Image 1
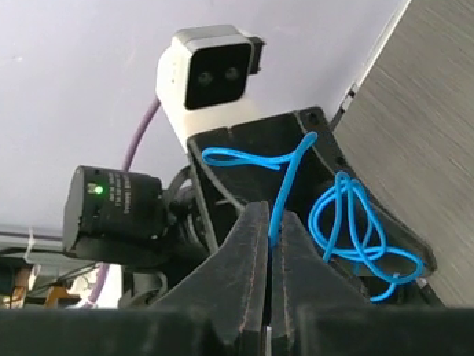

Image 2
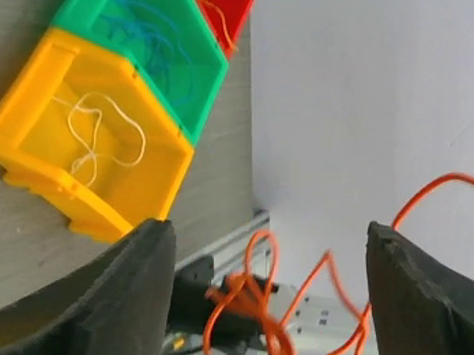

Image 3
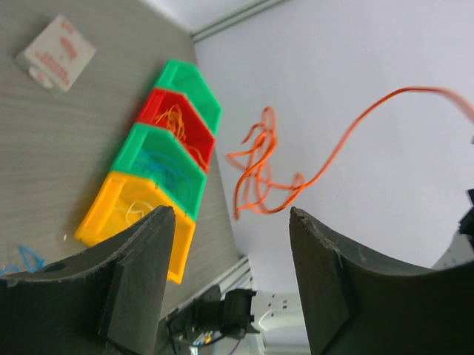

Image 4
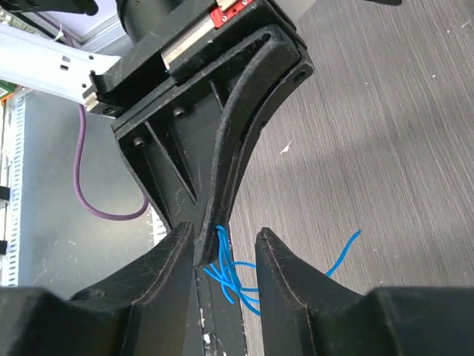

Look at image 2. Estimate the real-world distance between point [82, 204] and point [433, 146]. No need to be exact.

around 22 inches

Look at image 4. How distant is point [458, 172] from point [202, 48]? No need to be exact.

around 13 inches

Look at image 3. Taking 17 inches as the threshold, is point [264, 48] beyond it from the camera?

yes

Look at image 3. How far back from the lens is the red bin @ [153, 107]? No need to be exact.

around 23 inches

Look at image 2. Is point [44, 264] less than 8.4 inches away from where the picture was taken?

no

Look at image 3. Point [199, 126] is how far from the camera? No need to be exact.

around 27 inches

